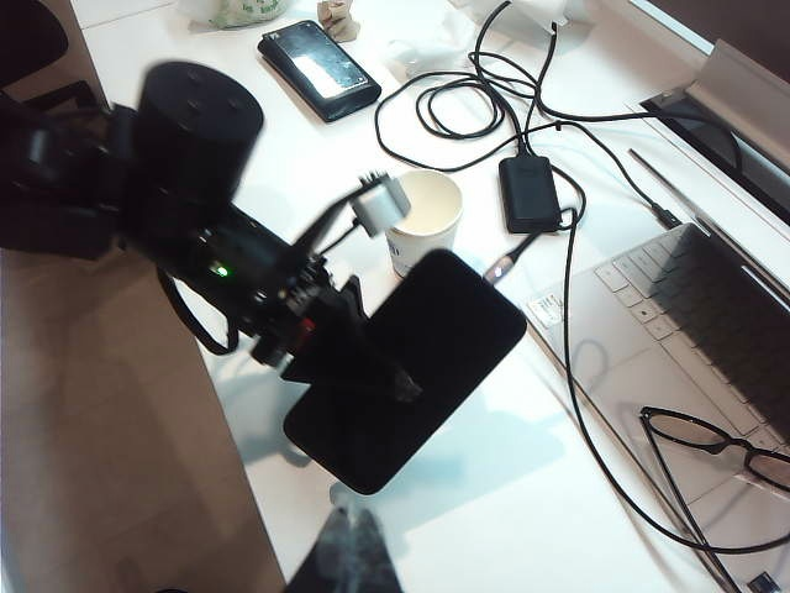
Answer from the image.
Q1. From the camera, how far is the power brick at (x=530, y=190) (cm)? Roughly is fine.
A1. It's 57 cm away.

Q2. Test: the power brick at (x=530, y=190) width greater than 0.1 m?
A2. no

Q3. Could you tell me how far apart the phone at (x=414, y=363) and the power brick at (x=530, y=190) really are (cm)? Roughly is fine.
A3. roughly 28 cm

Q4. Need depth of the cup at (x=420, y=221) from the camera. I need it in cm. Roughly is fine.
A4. It's 48 cm away.

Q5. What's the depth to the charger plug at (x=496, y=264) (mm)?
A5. Around 510 mm.

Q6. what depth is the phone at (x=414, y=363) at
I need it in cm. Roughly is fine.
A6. Depth: 37 cm.

